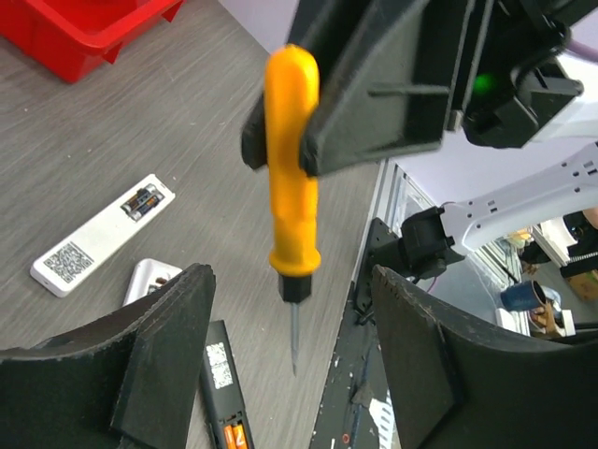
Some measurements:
Which side of the white remote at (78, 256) is its near side to the gripper, right or left, as the camera sees it?
[A] left [B] right
-> B
Facing the same way as the lens, would the white remote be off to your left or right?
[A] left [B] right
-> A
